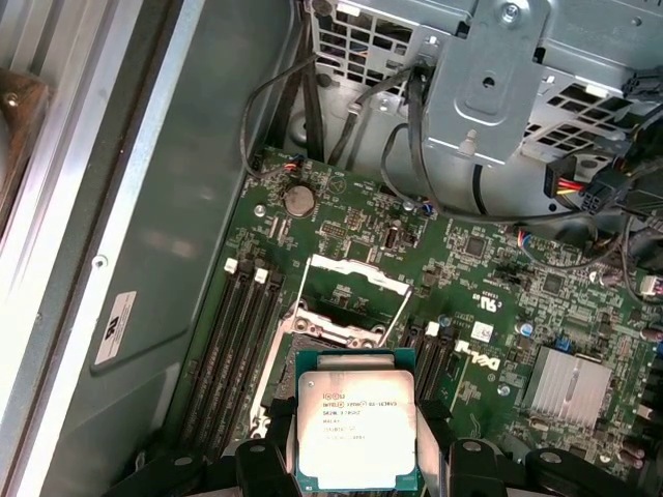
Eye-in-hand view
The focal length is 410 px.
How far back from the lens is the small flat silver square chip at pixel (356, 425)?
(A) 40 mm
(B) 143 mm
(C) 75 mm
=> (B) 143 mm
How far from the camera would you say the spot at pixel (268, 392) is?
(A) 447 mm
(B) 276 mm
(C) 724 mm
(D) 1172 mm
=> (B) 276 mm
Farther one, the spot at pixel (157, 272) or the spot at pixel (395, 397)?
(A) the spot at pixel (395, 397)
(B) the spot at pixel (157, 272)
=> (B) the spot at pixel (157, 272)
